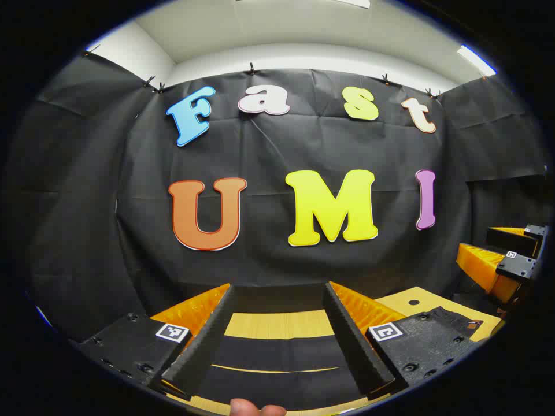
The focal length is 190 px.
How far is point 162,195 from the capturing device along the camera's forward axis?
2.279 ft

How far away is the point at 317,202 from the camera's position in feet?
2.240

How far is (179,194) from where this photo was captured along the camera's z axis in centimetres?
69.7

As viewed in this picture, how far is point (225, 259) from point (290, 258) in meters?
0.247

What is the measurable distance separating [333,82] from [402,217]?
84.2cm

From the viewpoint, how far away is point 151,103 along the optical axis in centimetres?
72.8

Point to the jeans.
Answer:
(278, 352)

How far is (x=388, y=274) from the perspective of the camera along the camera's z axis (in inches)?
25.72

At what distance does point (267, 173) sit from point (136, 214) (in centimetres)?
63.4

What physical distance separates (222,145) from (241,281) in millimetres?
630

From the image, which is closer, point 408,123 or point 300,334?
point 300,334

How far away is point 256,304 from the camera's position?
25.83 inches

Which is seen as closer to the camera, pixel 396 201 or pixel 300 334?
pixel 300 334

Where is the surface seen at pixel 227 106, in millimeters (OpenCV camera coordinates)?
(-237, -538, 723)

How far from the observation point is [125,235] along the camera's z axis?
25.39 inches

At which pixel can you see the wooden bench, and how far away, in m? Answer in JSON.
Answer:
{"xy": [278, 325], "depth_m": 0.561}

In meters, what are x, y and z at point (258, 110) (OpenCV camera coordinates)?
(-0.085, -0.484, 0.705)

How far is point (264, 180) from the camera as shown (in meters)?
0.703
